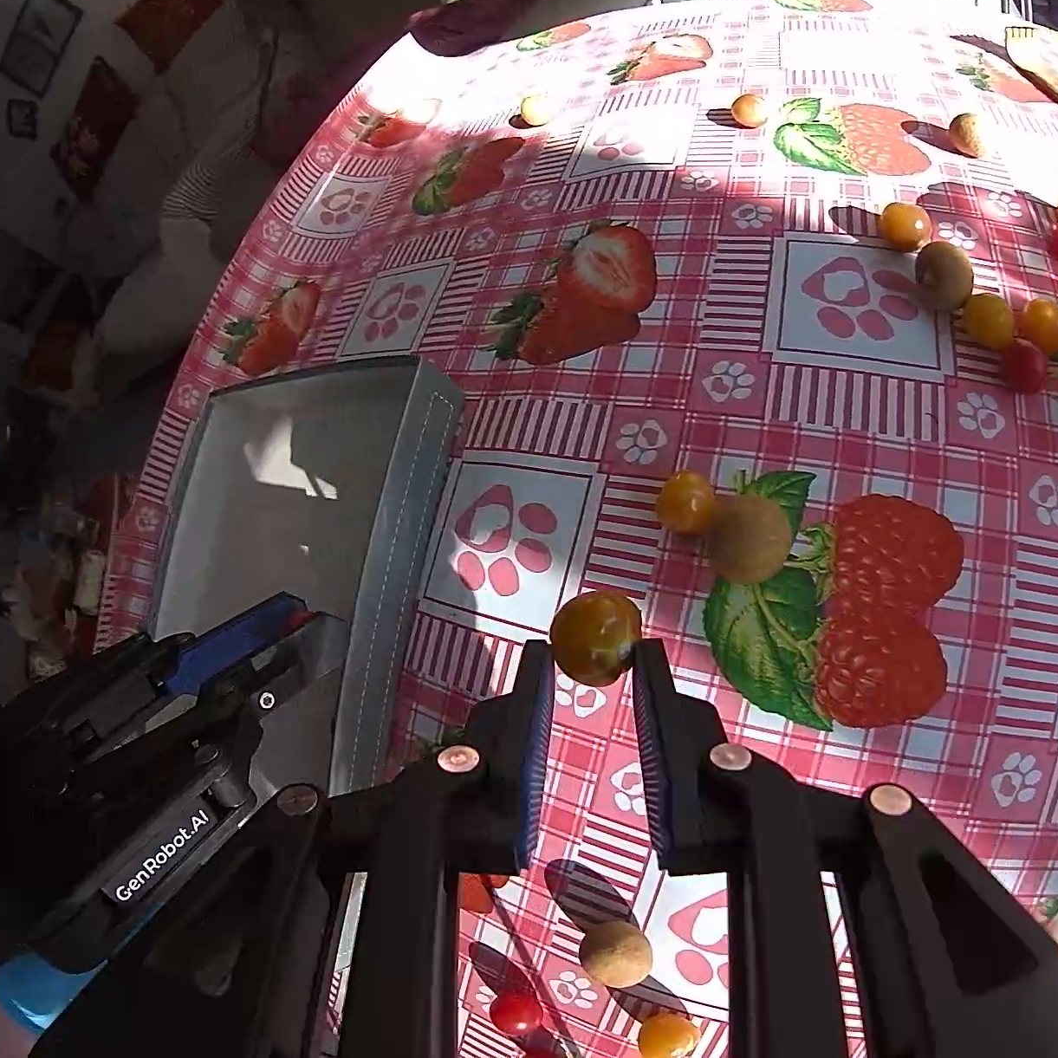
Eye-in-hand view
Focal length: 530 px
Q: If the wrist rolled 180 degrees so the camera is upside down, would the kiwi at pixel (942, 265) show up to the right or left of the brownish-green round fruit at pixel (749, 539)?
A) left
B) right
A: A
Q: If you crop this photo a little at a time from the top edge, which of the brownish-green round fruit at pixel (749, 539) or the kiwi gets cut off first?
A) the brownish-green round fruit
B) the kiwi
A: B
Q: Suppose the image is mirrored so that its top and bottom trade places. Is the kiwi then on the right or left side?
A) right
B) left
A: A
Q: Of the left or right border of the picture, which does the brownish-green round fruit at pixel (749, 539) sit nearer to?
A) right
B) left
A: A
